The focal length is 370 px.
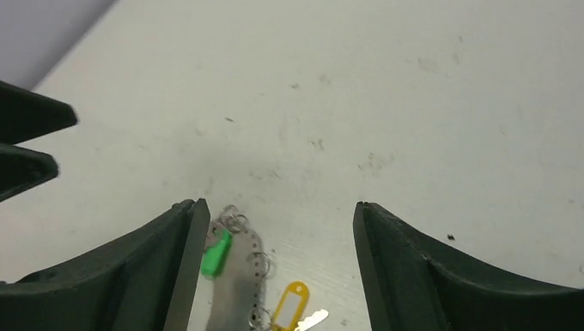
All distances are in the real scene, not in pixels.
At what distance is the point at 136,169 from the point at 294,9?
323 millimetres

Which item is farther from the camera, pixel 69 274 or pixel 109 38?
pixel 109 38

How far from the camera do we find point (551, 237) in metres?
0.312

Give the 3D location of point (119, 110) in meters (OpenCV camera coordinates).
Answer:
(-0.250, -0.080, 0.533)

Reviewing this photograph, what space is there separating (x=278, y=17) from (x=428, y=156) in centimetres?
31.7

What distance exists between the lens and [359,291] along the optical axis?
12.90 inches

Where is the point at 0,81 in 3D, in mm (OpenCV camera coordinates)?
(-181, -52, 225)

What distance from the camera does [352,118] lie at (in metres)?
0.425

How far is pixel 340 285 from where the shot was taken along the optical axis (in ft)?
1.095

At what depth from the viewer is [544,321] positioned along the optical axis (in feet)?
0.158

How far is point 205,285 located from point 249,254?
5.2cm

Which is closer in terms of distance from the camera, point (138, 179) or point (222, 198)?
point (222, 198)

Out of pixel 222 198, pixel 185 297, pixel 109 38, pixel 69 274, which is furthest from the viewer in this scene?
pixel 109 38

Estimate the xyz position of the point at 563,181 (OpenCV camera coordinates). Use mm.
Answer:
(242, 14, 333)

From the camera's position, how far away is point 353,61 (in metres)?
0.471

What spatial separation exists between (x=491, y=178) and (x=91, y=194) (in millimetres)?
454

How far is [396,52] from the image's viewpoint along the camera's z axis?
1.511ft

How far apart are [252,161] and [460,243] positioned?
0.754ft

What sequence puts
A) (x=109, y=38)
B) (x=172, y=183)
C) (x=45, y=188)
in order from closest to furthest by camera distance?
(x=172, y=183) < (x=45, y=188) < (x=109, y=38)

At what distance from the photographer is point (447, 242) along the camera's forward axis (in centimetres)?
33.1

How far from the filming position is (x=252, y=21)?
0.564m

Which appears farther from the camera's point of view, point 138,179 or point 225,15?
point 225,15

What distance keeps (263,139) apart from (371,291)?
0.331 meters
